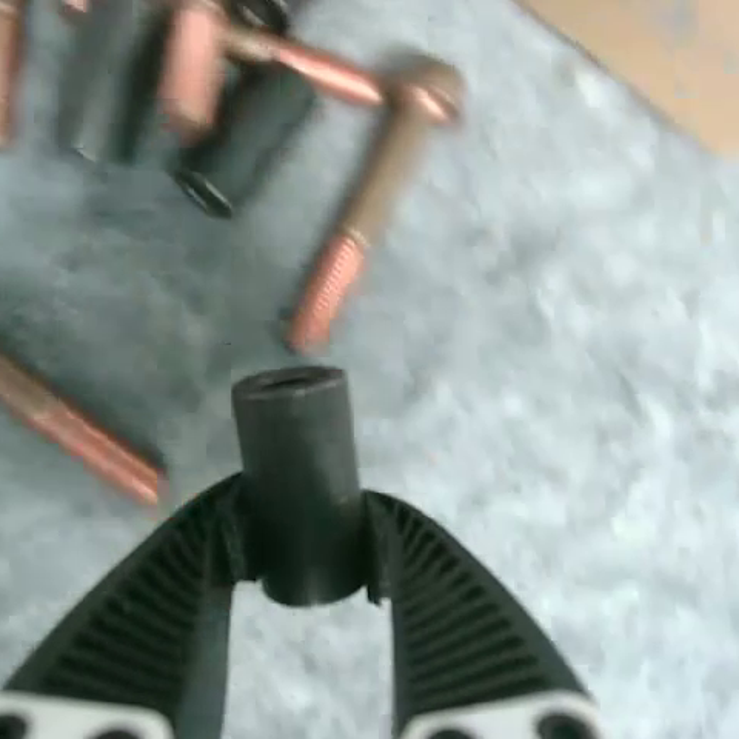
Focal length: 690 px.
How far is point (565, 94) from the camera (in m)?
0.174
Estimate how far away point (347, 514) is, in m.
0.108
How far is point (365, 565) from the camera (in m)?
0.113
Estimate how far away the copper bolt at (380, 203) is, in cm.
16.1
